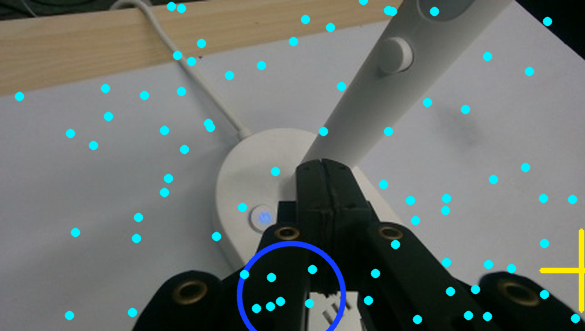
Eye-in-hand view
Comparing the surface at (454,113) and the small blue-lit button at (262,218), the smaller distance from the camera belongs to the small blue-lit button at (262,218).
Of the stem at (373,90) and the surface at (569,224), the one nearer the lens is the stem at (373,90).
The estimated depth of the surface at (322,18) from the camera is 361 mm.
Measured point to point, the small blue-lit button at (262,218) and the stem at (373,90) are 95 mm apart.
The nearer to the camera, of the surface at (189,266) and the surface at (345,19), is the surface at (189,266).
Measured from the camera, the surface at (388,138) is 271 mm away.
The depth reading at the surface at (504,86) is 374 mm.
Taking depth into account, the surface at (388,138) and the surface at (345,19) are 189 mm apart.
